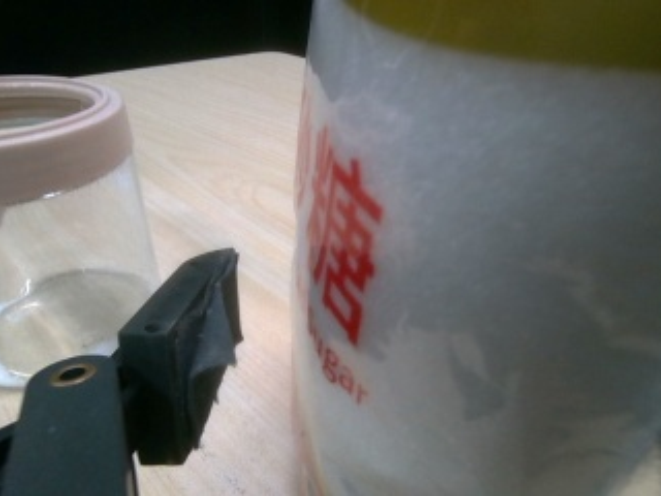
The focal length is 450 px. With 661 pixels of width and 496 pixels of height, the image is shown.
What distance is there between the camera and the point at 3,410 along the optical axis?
0.158 metres

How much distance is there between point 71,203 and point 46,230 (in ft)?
0.036

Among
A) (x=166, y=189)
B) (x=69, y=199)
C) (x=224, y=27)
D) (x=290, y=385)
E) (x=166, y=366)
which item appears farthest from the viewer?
(x=224, y=27)

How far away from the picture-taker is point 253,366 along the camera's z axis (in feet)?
0.588

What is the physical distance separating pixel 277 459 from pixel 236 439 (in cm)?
1.6

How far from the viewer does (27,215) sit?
5.16 inches

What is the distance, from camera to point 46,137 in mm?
125

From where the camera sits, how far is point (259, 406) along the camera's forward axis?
0.538 ft

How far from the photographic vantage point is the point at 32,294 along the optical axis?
146 millimetres

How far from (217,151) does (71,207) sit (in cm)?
23.2

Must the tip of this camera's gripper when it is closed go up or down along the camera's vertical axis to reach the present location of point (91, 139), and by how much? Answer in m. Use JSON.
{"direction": "up", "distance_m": 0.039}

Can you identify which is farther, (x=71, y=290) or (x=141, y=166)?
(x=141, y=166)

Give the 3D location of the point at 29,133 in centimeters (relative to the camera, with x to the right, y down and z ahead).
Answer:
(-8.2, -3.1, 12.3)

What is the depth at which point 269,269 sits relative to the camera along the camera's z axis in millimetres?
233

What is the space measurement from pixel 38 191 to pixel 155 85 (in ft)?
1.475

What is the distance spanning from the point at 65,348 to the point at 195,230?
111 millimetres

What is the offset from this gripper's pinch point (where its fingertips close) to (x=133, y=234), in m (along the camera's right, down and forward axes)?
(-0.084, -0.011, 0.056)

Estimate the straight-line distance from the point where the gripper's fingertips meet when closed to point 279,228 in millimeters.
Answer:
161

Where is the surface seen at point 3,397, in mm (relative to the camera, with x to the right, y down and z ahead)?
(-118, 54, 163)

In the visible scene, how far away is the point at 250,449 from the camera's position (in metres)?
0.150

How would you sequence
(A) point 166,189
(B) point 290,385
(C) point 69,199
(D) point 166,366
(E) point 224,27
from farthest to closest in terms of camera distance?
1. (E) point 224,27
2. (A) point 166,189
3. (B) point 290,385
4. (C) point 69,199
5. (D) point 166,366

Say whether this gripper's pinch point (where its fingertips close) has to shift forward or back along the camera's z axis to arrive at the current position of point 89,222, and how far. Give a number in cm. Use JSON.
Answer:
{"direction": "forward", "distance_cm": 3.4}

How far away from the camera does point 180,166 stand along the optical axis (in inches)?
13.24

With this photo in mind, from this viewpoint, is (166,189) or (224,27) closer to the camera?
(166,189)

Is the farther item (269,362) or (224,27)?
(224,27)

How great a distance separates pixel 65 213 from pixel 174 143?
9.98 inches

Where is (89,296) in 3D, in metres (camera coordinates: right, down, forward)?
(-0.085, 0.017, 0.158)
